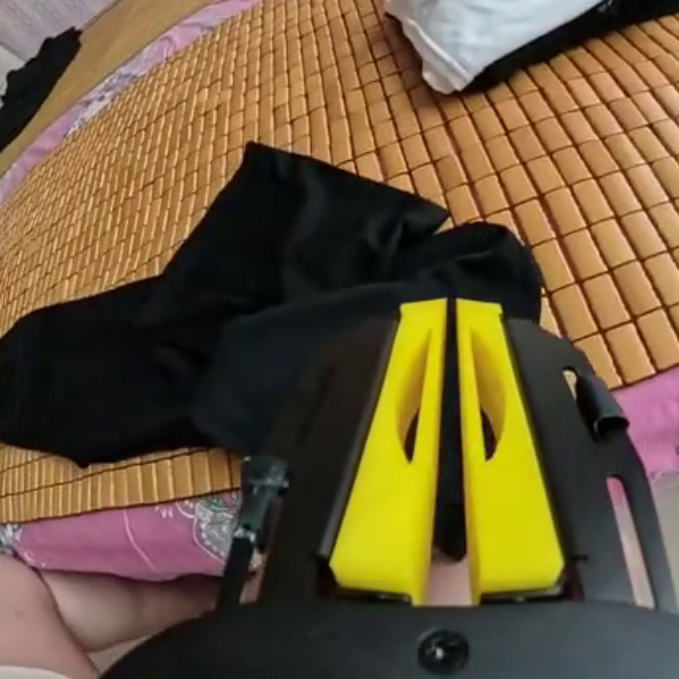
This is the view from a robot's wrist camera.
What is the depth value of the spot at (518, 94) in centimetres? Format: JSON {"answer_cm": 31.5}
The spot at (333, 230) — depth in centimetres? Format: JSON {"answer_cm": 33.9}
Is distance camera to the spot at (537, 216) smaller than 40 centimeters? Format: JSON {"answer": true}
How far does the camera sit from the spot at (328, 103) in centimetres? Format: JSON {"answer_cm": 43.0}
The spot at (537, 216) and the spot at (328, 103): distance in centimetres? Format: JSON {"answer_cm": 27.0}
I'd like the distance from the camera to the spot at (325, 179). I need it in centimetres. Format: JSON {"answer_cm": 36.1}
